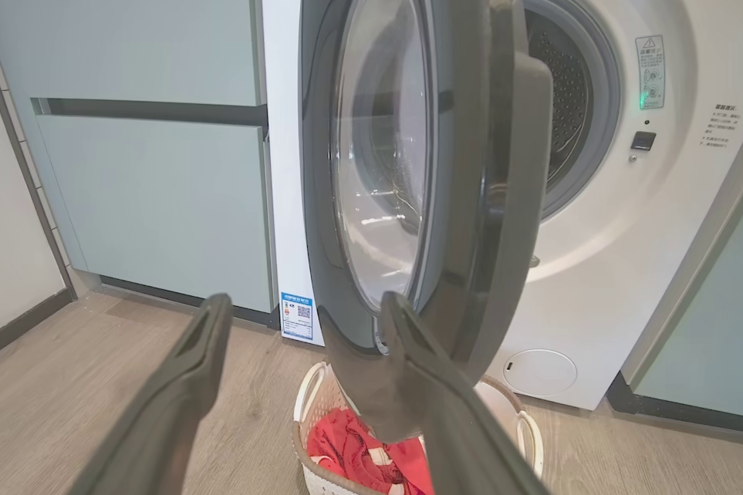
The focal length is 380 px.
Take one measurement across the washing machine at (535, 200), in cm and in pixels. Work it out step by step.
Actual span ≈ 58.9 cm
Endpoints: (273, 200), (711, 200)
Span in the image = 711 - 273 = 438 px
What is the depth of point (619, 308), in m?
0.538
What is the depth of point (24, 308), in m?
0.897
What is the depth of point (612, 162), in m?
0.467
